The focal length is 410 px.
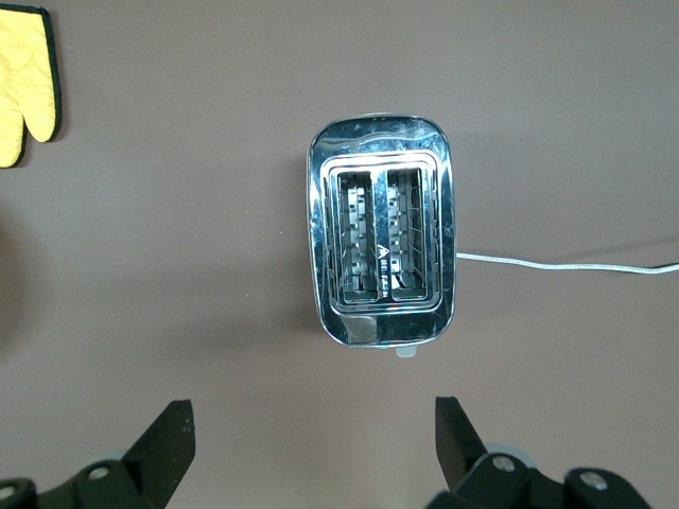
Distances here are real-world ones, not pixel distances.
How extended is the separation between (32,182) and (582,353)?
0.879 metres

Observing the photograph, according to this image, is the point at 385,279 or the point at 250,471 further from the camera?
the point at 250,471

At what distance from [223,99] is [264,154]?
98 mm

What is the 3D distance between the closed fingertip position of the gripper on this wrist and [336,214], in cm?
28.6

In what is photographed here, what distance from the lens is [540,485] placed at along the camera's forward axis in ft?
0.337

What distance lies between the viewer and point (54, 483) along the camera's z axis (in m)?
0.680

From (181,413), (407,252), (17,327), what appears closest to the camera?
(181,413)

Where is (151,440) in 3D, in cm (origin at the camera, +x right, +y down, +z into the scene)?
(-5.7, 5.5, 12.1)

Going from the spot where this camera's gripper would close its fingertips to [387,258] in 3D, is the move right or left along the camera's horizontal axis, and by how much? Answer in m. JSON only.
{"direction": "right", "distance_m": 0.059}

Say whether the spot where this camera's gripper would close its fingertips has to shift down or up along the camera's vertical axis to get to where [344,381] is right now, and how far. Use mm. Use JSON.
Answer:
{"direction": "down", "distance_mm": 137}

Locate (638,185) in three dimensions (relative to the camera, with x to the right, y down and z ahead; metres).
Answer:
(0.431, -0.104, 0.592)

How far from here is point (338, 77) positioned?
58.4cm

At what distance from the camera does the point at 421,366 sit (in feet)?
2.097

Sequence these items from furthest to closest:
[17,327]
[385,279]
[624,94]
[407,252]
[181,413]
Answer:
[17,327] → [624,94] → [407,252] → [385,279] → [181,413]

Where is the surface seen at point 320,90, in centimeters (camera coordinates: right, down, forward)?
(-3.0, -23.7, 58.7)

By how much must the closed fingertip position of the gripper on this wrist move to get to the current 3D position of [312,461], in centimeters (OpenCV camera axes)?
(-3.8, 27.6, 50.2)

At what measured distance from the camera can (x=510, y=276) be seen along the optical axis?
2.022ft

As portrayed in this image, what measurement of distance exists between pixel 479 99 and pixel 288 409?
21.77 inches

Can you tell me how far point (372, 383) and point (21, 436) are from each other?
1.917 feet

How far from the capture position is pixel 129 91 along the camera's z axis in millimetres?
593

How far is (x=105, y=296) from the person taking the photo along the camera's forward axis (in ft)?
2.084

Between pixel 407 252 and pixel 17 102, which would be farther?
pixel 17 102

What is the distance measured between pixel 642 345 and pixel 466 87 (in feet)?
1.558

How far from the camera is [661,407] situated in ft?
2.093

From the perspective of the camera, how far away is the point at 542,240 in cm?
60.8

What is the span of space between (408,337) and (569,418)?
0.390 meters
